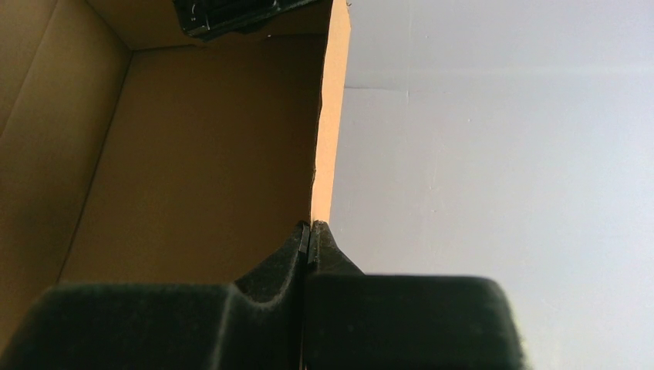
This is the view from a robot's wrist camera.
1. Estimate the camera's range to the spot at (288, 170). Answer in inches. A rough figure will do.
9 inches
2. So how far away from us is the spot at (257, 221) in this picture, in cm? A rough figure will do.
21 centimeters
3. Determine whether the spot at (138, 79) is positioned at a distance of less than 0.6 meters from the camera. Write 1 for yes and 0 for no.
1
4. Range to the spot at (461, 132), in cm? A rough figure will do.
56 centimeters
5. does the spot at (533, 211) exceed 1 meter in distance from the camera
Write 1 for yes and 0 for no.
0
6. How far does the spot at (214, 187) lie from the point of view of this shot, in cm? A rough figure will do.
22 centimeters
